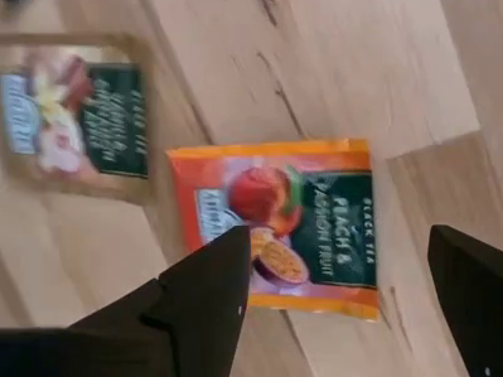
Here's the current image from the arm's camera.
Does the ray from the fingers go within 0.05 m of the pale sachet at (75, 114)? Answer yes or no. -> no
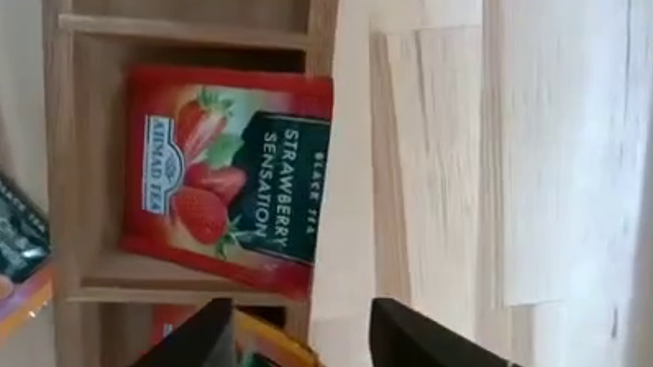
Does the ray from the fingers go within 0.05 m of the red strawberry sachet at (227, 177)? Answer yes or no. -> yes
